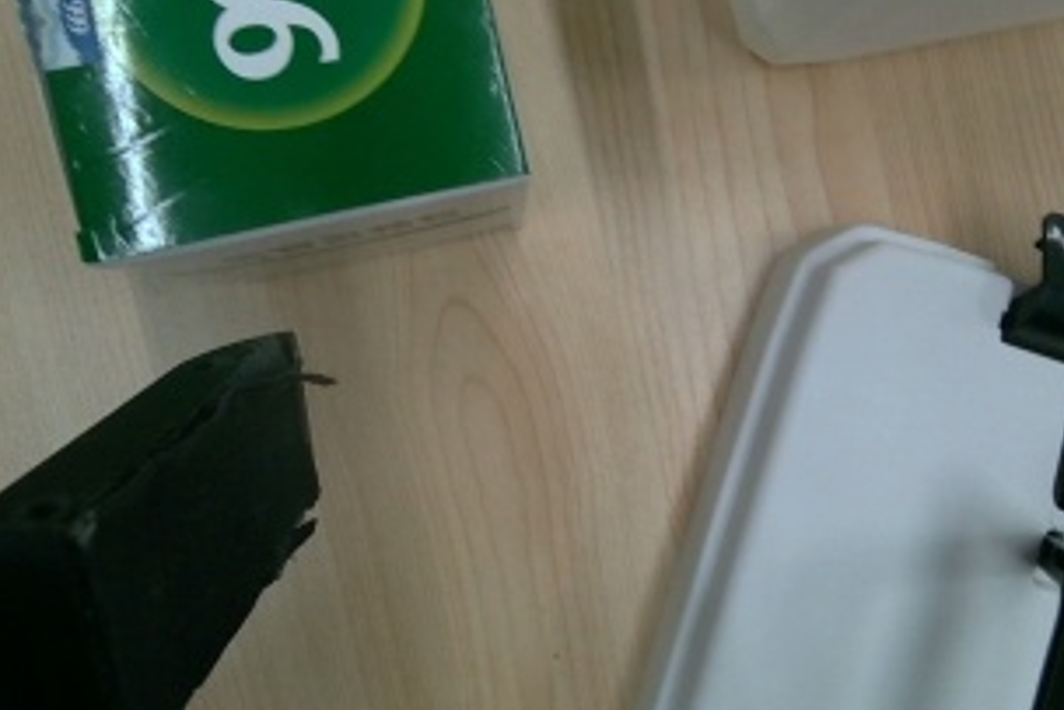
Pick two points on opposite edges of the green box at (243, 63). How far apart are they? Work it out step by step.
Actual span ≈ 7.3 cm
Endpoints: (47, 87), (495, 34)
Span in pixels = √((495 − 47)² + (87 − 34)²) = 451 px
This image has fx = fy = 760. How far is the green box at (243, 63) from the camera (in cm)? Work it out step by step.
Depth = focal length × actual span ÷ span in pixels = 760 × 7.3 ÷ 451 = 12.3 cm
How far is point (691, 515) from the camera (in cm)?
21.4
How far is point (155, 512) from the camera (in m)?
0.061
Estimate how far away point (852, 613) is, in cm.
19.3
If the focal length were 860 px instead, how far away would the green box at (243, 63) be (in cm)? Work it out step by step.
Depth = focal length × actual span ÷ span in pixels = 860 × 7.3 ÷ 451 = 13.9 cm
